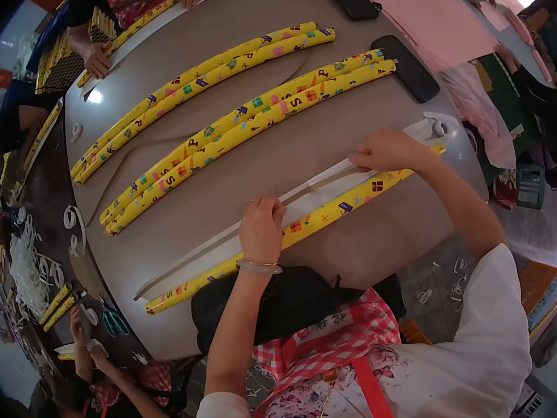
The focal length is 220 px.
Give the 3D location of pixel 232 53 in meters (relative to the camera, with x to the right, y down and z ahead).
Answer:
(-0.094, -0.302, 0.350)

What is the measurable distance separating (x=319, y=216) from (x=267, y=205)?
0.283 ft

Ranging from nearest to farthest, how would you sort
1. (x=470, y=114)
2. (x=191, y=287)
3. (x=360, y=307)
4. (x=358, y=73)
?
(x=358, y=73) → (x=191, y=287) → (x=360, y=307) → (x=470, y=114)

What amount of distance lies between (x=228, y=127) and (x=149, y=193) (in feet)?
0.654

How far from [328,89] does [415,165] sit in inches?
7.87

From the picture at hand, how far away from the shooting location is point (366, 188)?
0.341m

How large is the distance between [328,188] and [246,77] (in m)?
0.271

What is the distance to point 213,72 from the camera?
34.9 centimetres

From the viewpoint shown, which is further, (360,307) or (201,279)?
(360,307)

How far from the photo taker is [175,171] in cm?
36.9

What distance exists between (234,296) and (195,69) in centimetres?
42.0

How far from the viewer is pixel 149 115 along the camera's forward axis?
36.9 cm

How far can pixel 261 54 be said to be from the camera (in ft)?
1.129

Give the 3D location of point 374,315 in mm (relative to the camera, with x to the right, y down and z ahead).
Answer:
(210, 238, 420)

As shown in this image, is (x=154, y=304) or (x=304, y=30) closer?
(x=304, y=30)

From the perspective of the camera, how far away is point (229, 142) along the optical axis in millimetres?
361

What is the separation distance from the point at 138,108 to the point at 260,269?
0.411m

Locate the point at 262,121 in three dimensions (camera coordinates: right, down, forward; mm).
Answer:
(-29, -146, 353)

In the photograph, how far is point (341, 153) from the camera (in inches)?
14.23

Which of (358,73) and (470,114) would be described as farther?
(470,114)

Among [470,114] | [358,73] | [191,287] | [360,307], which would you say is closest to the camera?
[358,73]

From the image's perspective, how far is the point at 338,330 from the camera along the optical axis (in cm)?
41.8

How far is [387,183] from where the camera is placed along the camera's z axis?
1.099 ft
